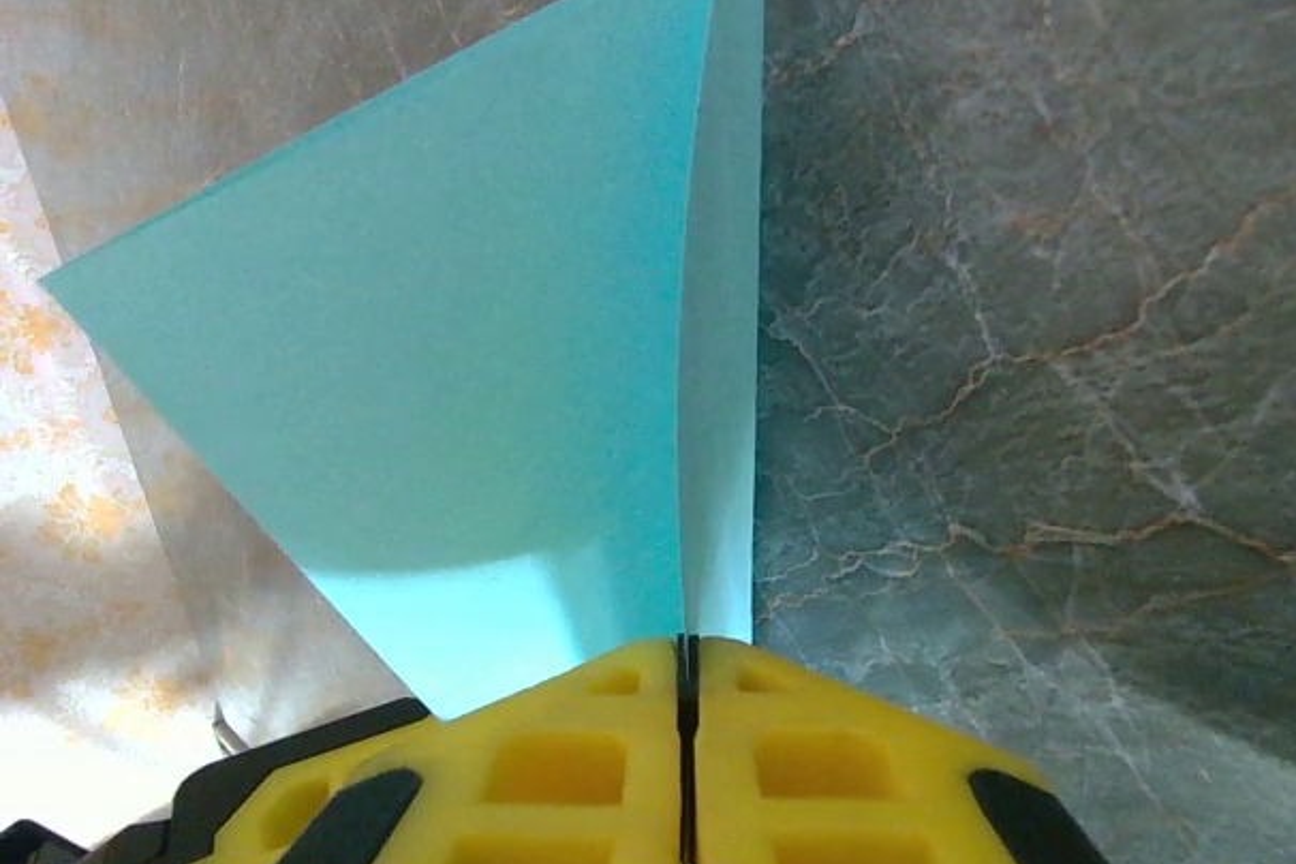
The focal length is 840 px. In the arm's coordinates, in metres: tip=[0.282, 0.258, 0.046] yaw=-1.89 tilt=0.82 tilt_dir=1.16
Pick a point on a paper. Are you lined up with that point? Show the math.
Paper: at (407, 330)
Where the gripper would land if lowered straight down: (856, 571)
Gap right in the picture: about -0.056 m
Gap up in the picture: about 0.028 m
Picture right, in the arm's axes = (cos(yaw), sin(yaw)) = (cos(-1.89), sin(-1.89)) = (-0.314, -0.949)
Picture up, in the arm's axes = (-sin(yaw), cos(yaw)) = (0.949, -0.314)
Move = gap right * picture right + gap up * picture up = -0.056 * (-0.314, -0.949) + 0.028 * (0.949, -0.314) = (0.044, 0.044) m
Target = tip + move = (0.282, 0.258) + (0.044, 0.044) = (0.326, 0.302) m
Length of the move = sqrt(0.044^2 + 0.044^2) = 0.062 m
Lined up (within 0.02 m)? 0.062 >= 0.02, so no
